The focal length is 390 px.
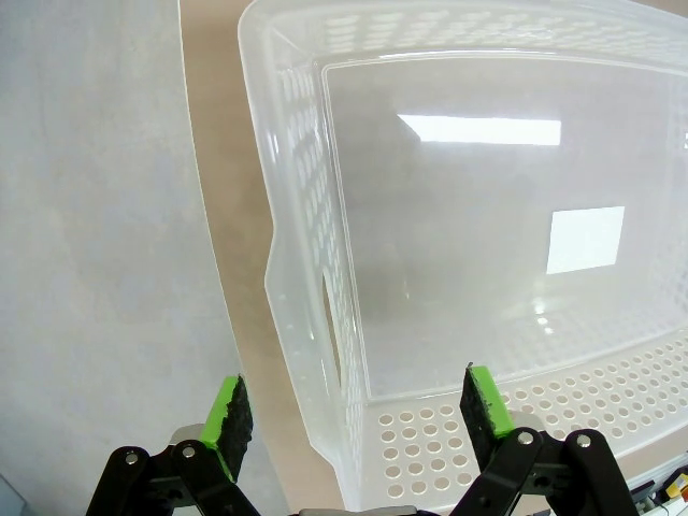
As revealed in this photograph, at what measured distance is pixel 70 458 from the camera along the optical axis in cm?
164.9

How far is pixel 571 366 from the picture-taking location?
21.9 cm

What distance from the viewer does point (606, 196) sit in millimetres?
170

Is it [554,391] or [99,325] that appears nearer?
[554,391]

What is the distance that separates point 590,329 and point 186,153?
1049 mm

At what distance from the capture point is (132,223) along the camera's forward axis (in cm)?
108.4

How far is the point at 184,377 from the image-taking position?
1.352 meters

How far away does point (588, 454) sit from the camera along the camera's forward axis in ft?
0.251

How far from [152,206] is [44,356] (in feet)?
3.189

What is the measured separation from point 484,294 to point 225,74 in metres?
0.162

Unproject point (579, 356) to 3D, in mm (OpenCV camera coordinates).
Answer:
(153, 60, 216)

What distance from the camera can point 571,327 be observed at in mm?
205

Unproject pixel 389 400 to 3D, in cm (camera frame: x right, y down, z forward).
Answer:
(2.8, 8.2, 22.3)

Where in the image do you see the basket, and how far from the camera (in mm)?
(313, 269), 111 mm

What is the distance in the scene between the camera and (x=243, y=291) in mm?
191

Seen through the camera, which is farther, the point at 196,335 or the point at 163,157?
the point at 196,335

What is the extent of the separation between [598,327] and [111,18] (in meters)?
1.260

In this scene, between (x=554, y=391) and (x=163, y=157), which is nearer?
(x=554, y=391)
